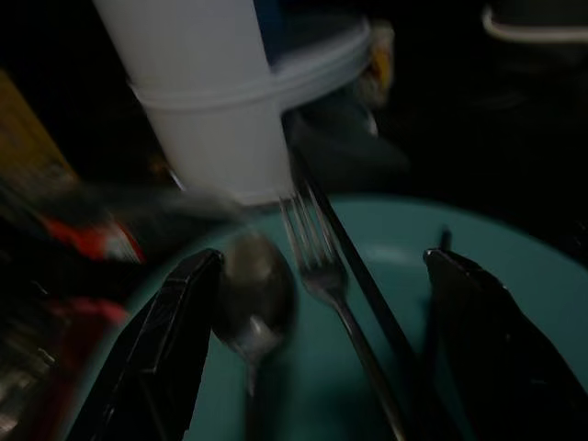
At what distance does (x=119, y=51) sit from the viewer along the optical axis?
300mm

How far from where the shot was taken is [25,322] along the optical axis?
0.229 meters

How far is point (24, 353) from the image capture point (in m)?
0.211

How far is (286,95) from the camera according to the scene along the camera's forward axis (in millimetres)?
293

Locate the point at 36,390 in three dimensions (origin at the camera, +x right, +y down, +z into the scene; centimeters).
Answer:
(-13.2, 8.9, 18.8)

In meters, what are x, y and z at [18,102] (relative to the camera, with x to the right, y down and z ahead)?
(-0.294, -0.120, 0.394)

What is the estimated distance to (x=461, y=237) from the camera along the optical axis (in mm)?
188

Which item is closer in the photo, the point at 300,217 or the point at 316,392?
the point at 316,392

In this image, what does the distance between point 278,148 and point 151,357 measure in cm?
25.6

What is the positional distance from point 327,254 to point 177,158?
206 millimetres

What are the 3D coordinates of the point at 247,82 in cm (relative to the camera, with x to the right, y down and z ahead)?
(-3.7, -10.0, 28.0)

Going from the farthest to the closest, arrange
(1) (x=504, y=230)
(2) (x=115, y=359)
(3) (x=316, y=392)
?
1. (1) (x=504, y=230)
2. (3) (x=316, y=392)
3. (2) (x=115, y=359)

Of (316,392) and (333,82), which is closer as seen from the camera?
(316,392)

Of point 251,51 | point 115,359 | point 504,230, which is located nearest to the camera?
point 115,359

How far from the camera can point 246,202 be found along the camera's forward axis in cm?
33.5

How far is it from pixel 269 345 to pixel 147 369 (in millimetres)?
96

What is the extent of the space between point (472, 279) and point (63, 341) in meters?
0.222

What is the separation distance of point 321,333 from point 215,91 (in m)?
0.203

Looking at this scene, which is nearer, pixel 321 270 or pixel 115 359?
pixel 115 359

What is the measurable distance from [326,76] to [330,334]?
22.1 cm

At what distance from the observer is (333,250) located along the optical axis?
19.4 centimetres

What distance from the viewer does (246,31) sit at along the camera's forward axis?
26.2 centimetres

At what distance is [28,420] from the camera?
0.573ft
